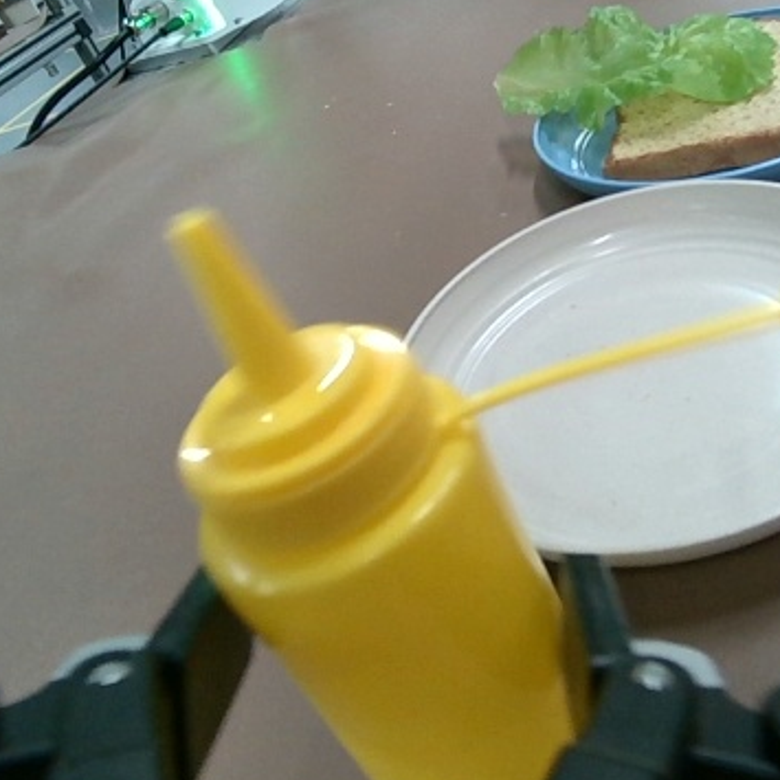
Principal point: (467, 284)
(1) from the fingertips to the bottle, what's the x, y, z offset in millimetres? axes are x right, y down, z forward.
Solution: -2, -26, -52
